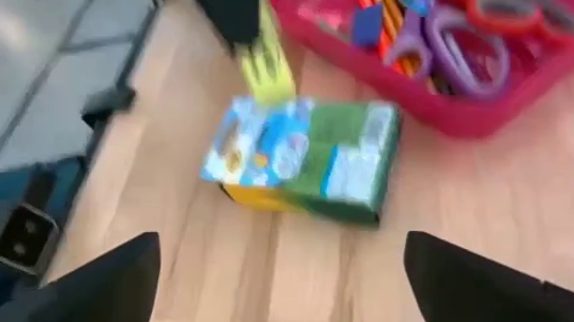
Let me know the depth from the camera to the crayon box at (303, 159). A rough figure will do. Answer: roughly 240 millimetres
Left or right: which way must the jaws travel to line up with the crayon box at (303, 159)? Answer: right
